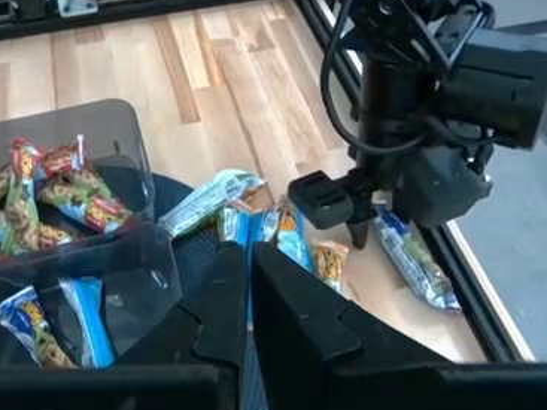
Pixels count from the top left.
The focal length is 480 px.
<question>Out of point (x=81, y=203) and point (x=3, y=55), which is closer in?
A. point (x=3, y=55) B. point (x=81, y=203)</question>
<answer>B</answer>
<question>Which one is closer up, point (x=114, y=55) or point (x=55, y=352)?
A. point (x=55, y=352) B. point (x=114, y=55)</question>
<answer>A</answer>
<question>Say the depth of point (x=450, y=8).
A. 1374 millimeters B. 701 millimeters C. 2695 millimeters D. 357 millimeters</question>
<answer>D</answer>
<question>camera distance: point (x=514, y=90) less than point (x=99, y=45)?
A. Yes B. No</question>
<answer>A</answer>
<question>distance from point (x=81, y=203) to point (x=99, y=45)?
A. 386 millimeters B. 273 millimeters</question>
<answer>B</answer>
